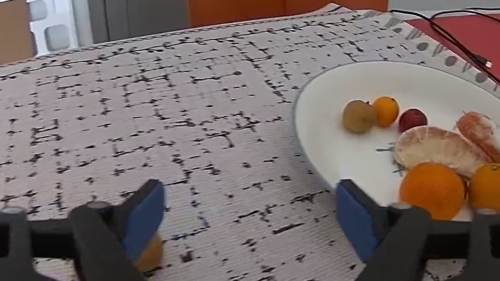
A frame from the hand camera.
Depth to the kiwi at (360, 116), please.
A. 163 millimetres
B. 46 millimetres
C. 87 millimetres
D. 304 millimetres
D. 304 millimetres
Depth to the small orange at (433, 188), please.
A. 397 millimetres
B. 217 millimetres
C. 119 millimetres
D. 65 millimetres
B. 217 millimetres
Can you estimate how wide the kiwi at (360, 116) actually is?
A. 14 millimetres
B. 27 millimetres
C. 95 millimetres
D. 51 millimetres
B. 27 millimetres
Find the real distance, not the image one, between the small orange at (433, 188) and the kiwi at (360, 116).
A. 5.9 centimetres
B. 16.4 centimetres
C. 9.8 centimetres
C. 9.8 centimetres
